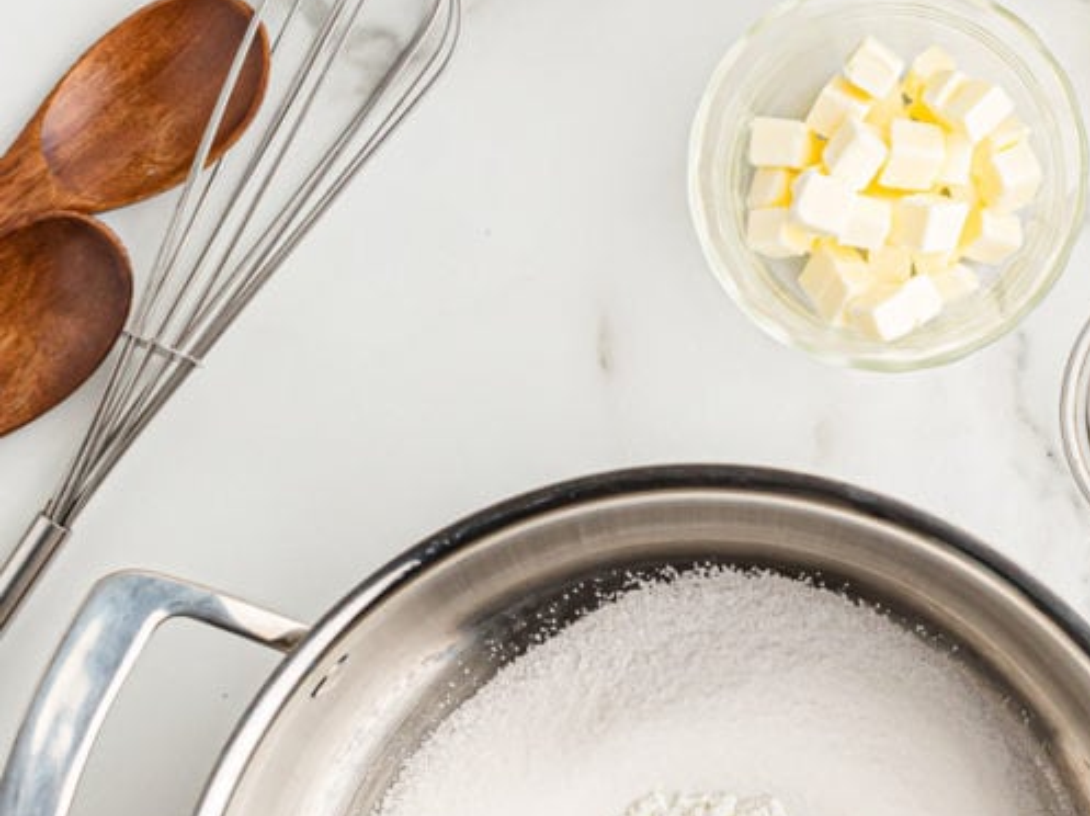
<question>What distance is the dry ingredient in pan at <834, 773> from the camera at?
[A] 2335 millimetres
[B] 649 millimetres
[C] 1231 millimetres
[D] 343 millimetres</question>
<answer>B</answer>
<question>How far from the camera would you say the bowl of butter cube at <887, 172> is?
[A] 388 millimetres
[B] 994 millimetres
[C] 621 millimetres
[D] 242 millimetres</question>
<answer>C</answer>
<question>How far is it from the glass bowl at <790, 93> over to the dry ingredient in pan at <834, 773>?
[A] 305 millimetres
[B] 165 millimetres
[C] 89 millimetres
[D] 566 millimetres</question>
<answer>B</answer>
